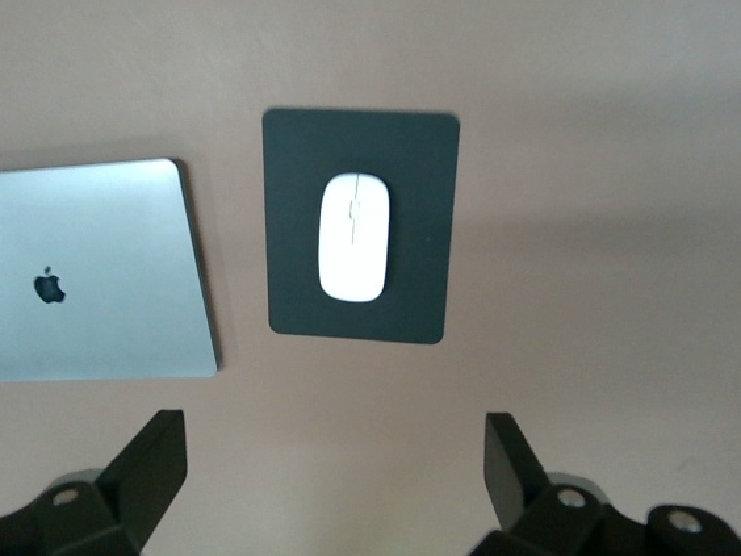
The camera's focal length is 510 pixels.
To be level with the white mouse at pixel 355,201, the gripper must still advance 10 inches.
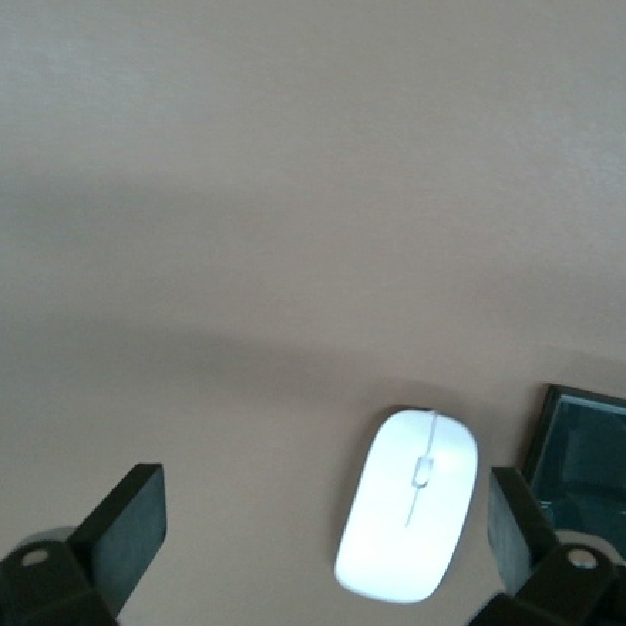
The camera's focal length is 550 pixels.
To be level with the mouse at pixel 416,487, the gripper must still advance 4 inches.
